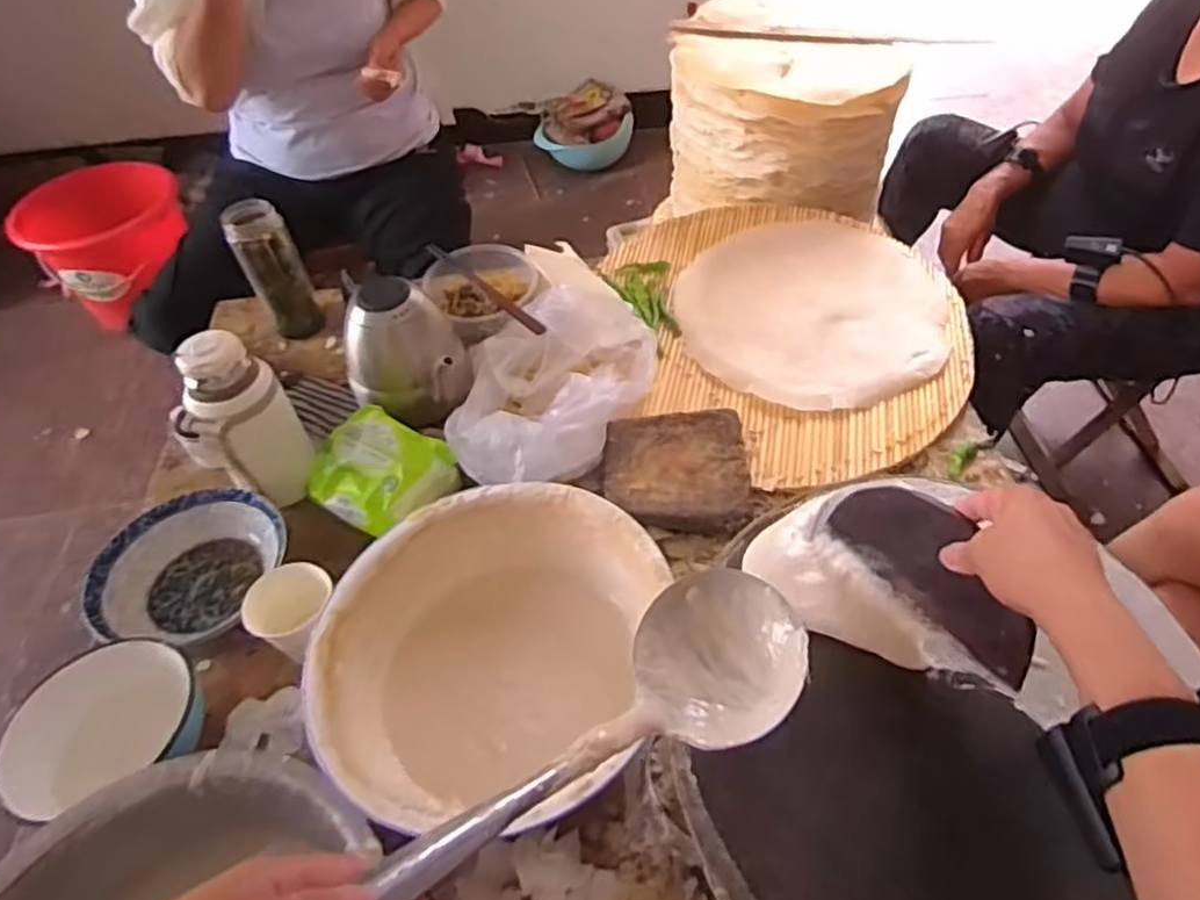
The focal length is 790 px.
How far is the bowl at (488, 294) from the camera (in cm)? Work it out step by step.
Edge pixels: (429, 245), (544, 334)
Actual size: about 18.0 cm
Size in pixels = sqrt((544 - 429)^2 + (334 - 245)^2) = 145 px
Distance from the camera = focal length * actual size / size in pixels = 790 * 18.0 / 145 = 98.1 cm
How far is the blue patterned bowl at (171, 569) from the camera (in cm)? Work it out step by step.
Edge pixels: (82, 615), (287, 529)
Actual size: about 20.6 cm
Size in pixels = sqrt((287 - 82)^2 + (615 - 529)^2) = 222 px
Distance from the camera = focal length * actual size / size in pixels = 790 * 20.6 / 222 = 73.3 cm
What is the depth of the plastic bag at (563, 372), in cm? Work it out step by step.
Edge pixels: (464, 472), (653, 334)
Actual size: about 25.2 cm
Size in pixels = sqrt((653 - 464)^2 + (472 - 334)^2) = 234 px
Distance from the camera = focal length * actual size / size in pixels = 790 * 25.2 / 234 = 85.1 cm
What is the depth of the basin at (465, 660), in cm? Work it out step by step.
Edge pixels: (313, 755), (642, 526)
Actual size: about 33.1 cm
Size in pixels = sqrt((642 - 313)^2 + (755 - 526)^2) = 401 px
Distance from the camera = focal length * actual size / size in pixels = 790 * 33.1 / 401 = 65.2 cm
